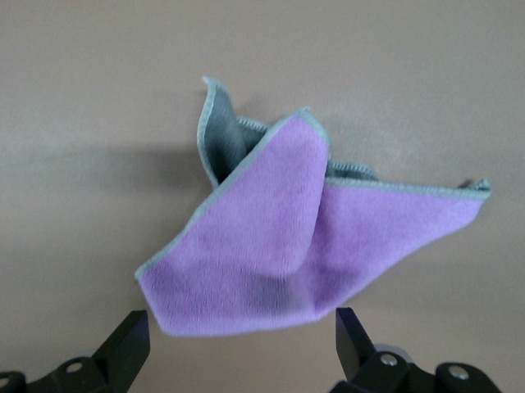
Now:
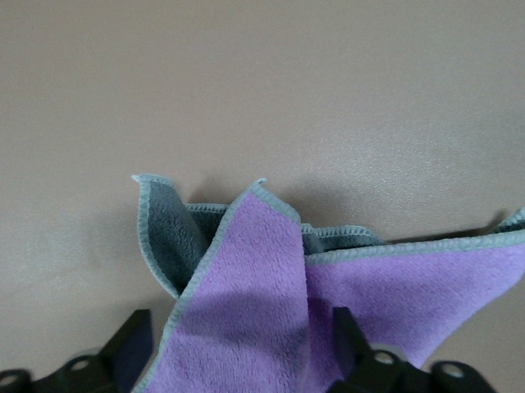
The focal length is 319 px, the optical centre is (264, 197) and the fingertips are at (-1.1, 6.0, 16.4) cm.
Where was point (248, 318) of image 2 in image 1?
[269, 212]
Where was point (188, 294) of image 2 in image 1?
[226, 184]
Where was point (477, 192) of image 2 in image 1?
[457, 162]
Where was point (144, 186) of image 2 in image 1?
[211, 88]
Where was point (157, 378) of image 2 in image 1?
[179, 248]
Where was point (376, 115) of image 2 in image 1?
[403, 81]
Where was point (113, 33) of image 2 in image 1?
out of view
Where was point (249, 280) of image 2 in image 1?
[278, 183]
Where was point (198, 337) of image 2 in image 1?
[224, 220]
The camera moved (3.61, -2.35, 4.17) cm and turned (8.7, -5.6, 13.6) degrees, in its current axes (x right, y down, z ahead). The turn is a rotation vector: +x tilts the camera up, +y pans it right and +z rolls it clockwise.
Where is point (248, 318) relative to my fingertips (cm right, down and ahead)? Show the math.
In image 1: (269, 212)
Lens distortion: small
With the camera's turn undone = (269, 212) rotated by (-8.7, 5.6, -13.6) degrees = (310, 256)
Disparity in x = 310 − 248 = 62 px
Pixels from centre = 310 − 264 = 46 px
Depth = (focal length × move right − pixels from centre × move ahead) / disparity = (319 × 3.61 − 46 × 4.17) / 62 = (1151.59 − 191.82) / 62 = 959.77 / 62 = 15.5 cm
Right of the camera = (x − centre x) × depth / focal length = (248 − 264) × 15.5 / 319 = -0.8 cm
Down from the camera = (y − centre y) × depth / focal length = (318 − 197) × 15.5 / 319 = 5.9 cm
From the fingertips = (right, down, depth) − fingertips = (-0.8, 5.9, 15.5) − (-1.1, 6.0, 16.4) = (0.3, -0.1, -0.9) cm
Would closing now pinch that exact spot? yes
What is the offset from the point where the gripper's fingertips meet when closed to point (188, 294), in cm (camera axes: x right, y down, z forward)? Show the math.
In image 1: (226, 184)
Lens distortion: small
With the camera's turn undone = (226, 184) rotated by (-8.7, 5.6, -13.6) degrees = (261, 238)
Disparity in x = 261 − 188 = 73 px
Pixels from centre = 261 − 264 = -3 px
Depth = (focal length × move right − pixels from centre × move ahead) / disparity = (319 × 3.61 − (-3) × 4.17) / 73 = (1151.59 − (-12.51)) / 73 = 1164.1 / 73 = 15.9 cm
Right of the camera = (x − centre x) × depth / focal length = (188 − 264) × 15.9 / 319 = -3.8 cm
Down from the camera = (y − centre y) × depth / focal length = (294 − 197) × 15.9 / 319 = 4.8 cm
From the fingertips = (right, down, depth) − fingertips = (-3.8, 4.8, 15.9) − (-1.1, 6.0, 16.4) = (-2.7, -1.2, -0.5) cm
Would closing now pinch that exact spot? maybe
